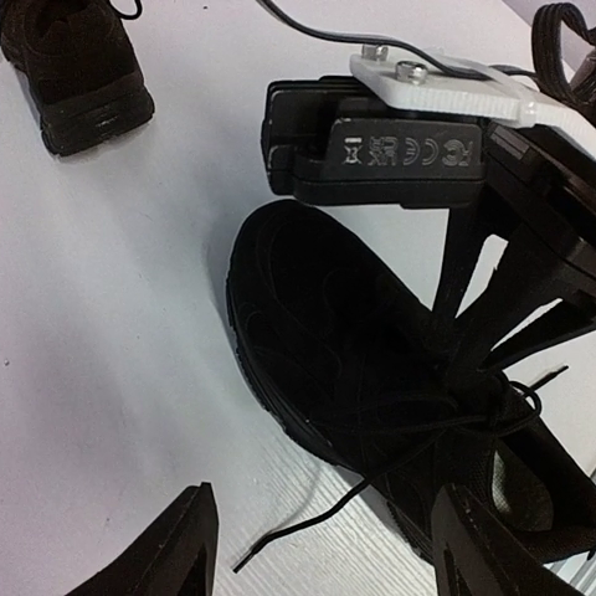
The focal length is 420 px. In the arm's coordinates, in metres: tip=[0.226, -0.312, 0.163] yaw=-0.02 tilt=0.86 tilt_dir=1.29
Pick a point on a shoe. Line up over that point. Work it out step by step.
Shoe: at (72, 50)
Spot straight below the gripper: (254, 471)
Offset right in the image: about -0.148 m
Offset up in the image: about 0.225 m
Image right, in the arm's axes = (cos(yaw), sin(yaw)) = (cos(-0.02), sin(-0.02)) = (1.000, -0.020)
Image up, in the arm's axes = (-sin(yaw), cos(yaw)) = (0.020, 1.000)
Move = offset right * image right + offset up * image up = -0.148 * (1.000, -0.020) + 0.225 * (0.020, 1.000) = (-0.143, 0.228) m
Target = tip + move = (0.226, -0.312) + (-0.143, 0.228) = (0.083, -0.084) m
Length of the move = sqrt((-0.143)^2 + 0.228^2) = 0.269 m
Lined up already (within 0.02 m)? 0.269 >= 0.02, so no
